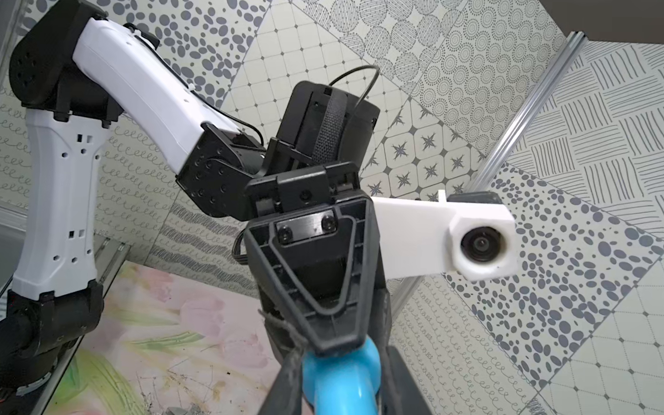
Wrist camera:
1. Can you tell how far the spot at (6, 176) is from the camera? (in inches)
Close to 23.0 in.
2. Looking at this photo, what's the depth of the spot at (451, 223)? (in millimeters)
Roughly 172 mm.
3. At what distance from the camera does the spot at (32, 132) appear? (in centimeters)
It's about 33.2 cm away.
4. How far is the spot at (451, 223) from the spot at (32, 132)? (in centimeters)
Best guess: 42.1 cm.
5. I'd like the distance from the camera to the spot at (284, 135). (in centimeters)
Maybe 25.1 cm.
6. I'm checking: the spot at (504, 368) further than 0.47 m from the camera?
yes
